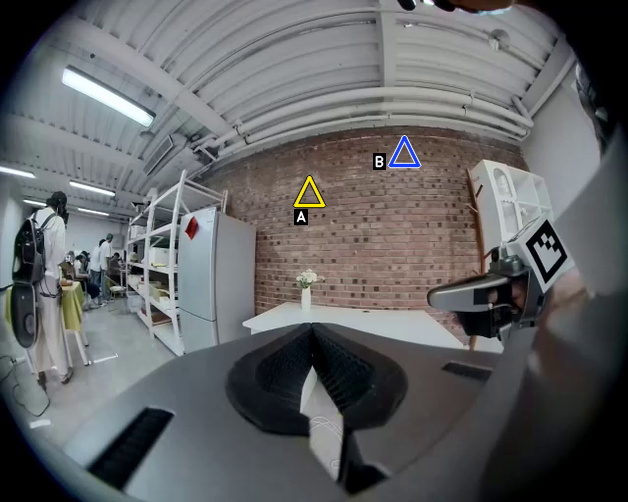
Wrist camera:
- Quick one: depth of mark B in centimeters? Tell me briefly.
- The camera is 116.0 cm from mark B.
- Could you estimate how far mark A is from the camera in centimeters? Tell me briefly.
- Maybe 141.0 cm.
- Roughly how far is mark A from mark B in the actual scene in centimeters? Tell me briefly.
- Just about 105.0 cm.
